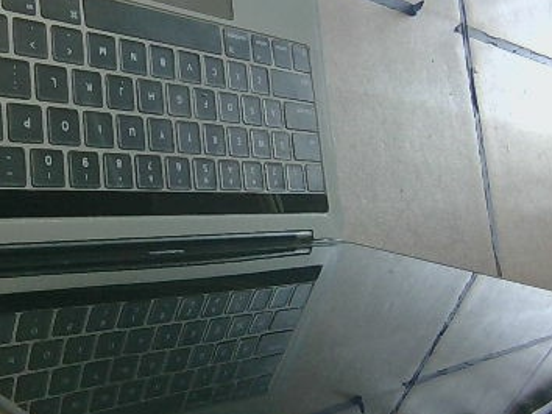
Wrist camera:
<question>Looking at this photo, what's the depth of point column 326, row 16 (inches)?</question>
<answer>around 19.5 in</answer>
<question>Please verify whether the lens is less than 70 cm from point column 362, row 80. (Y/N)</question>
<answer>Y</answer>
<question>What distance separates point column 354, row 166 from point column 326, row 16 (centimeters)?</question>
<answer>around 10.4 cm</answer>
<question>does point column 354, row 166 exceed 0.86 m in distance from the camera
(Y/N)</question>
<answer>N</answer>
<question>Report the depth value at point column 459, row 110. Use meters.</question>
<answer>around 0.637 m</answer>
